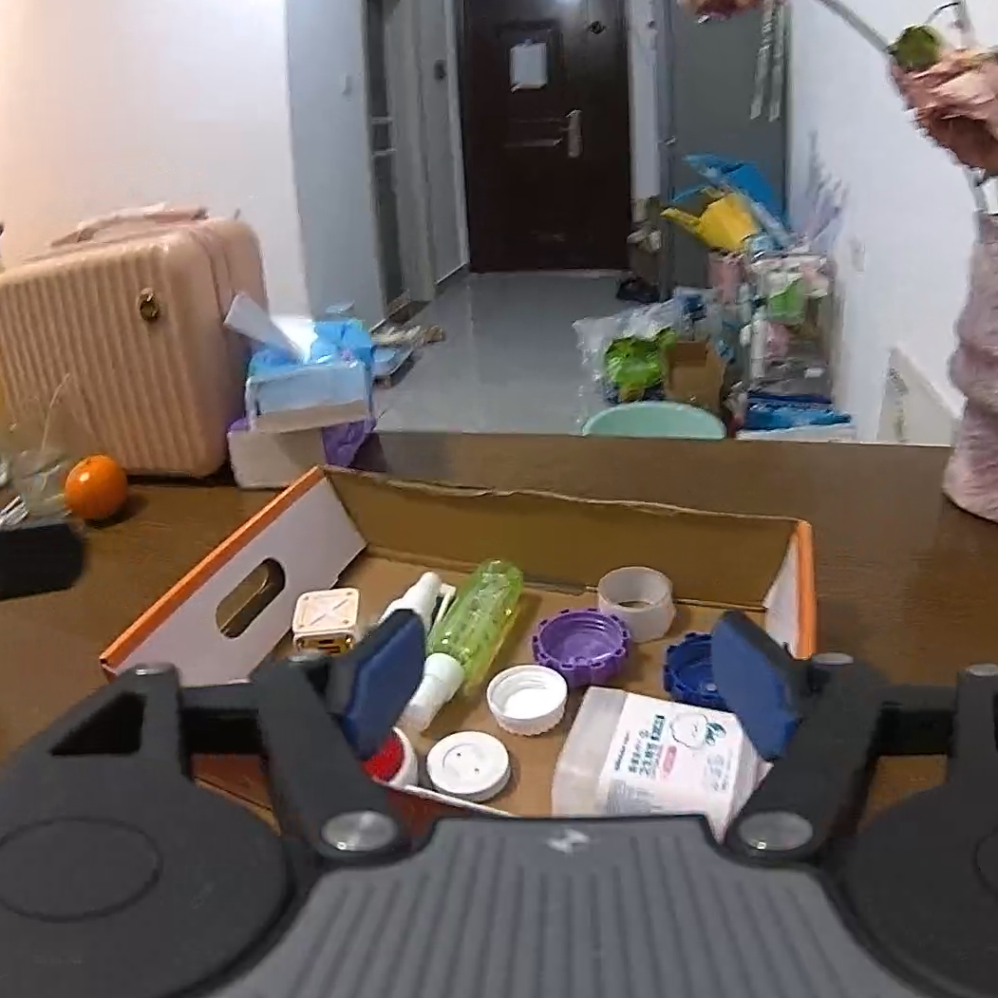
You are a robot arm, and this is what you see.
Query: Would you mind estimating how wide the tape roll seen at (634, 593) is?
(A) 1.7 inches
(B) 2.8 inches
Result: A
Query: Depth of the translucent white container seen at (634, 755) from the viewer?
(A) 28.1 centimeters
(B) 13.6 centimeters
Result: A
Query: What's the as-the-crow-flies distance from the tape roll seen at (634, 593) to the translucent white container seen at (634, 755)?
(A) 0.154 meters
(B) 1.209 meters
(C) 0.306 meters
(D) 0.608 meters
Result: A
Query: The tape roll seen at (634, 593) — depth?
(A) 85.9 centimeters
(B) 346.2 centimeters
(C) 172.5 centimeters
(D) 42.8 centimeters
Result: D
